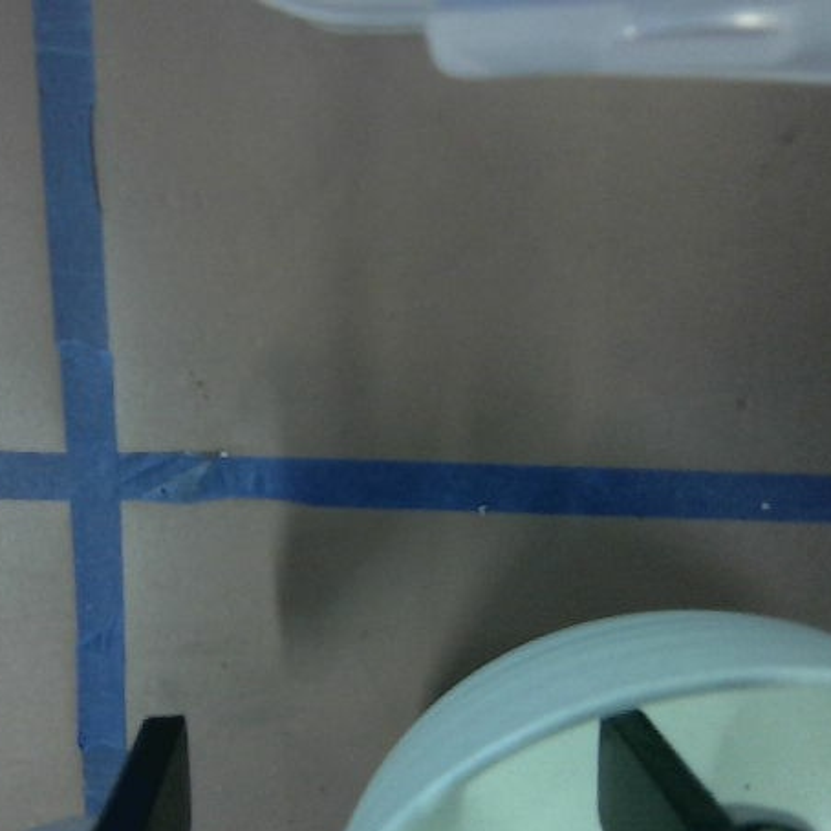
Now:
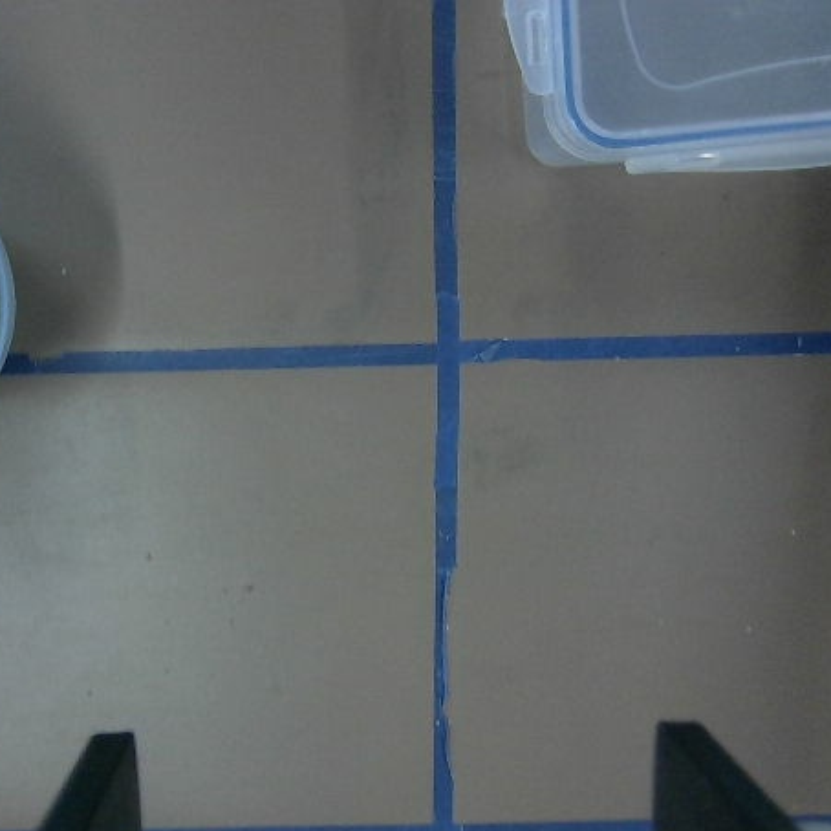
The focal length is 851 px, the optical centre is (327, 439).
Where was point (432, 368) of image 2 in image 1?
[60, 509]
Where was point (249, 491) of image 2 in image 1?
out of view
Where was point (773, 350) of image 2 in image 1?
out of view
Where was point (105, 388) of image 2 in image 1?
out of view
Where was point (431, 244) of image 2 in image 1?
[35, 221]
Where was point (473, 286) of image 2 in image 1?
[143, 329]
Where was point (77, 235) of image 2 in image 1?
out of view
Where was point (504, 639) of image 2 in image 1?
out of view
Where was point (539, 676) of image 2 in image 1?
out of view
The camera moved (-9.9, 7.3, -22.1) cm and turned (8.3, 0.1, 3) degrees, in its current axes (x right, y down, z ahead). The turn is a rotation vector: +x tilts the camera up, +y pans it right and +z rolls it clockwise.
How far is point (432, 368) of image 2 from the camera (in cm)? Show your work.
Match in image 1: (60, 509)
Lens distortion: small
Corrected for the turn = (60, 509) rotated by (-8.3, -0.1, -3) degrees = (59, 650)
Disparity in x = 59 - 432 = -373 px
Pixels from centre = 59 - 327 = -268 px
Depth = (focal length * move right - pixels from centre * move ahead) / disparity = (851 * (-9.9) - (-268) * (-22.1)) / (-373) = (-8424.9 - 5922.8) / (-373) = -14347.7 / (-373) = 38.5 cm
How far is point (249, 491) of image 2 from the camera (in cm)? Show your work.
Match in image 1: out of view, so can't triangulate
Estimated depth: about 39.5 cm
